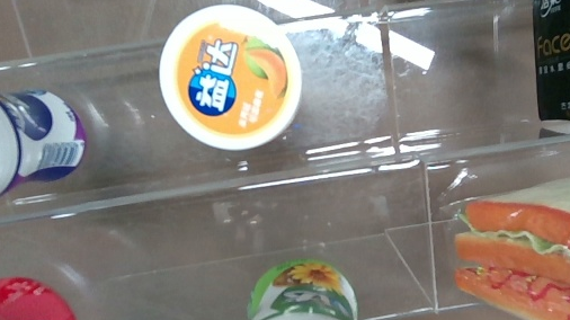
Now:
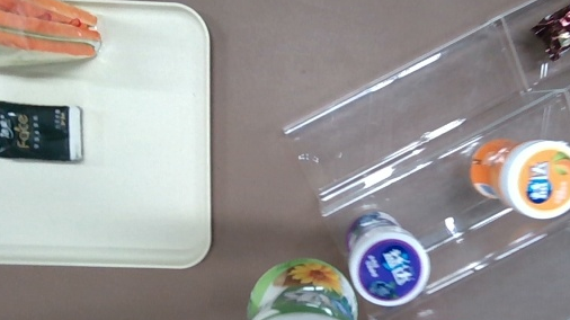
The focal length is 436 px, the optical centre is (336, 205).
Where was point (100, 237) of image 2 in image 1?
out of view
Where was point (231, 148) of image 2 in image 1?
out of view
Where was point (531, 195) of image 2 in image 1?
[197, 97]
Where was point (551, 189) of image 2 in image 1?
[234, 97]
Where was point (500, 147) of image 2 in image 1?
hidden
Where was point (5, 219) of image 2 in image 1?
out of view
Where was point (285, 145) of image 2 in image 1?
out of view
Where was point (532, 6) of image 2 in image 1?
out of view
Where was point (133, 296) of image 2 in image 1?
out of view
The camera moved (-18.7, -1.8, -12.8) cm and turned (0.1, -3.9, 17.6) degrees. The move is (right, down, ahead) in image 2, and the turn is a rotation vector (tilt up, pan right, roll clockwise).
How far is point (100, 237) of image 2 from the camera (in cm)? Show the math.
In image 1: out of view, so can't triangulate
Estimated depth ~ 45.7 cm
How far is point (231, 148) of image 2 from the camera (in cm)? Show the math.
In image 1: out of view, so can't triangulate
Estimated depth ~ 45.3 cm
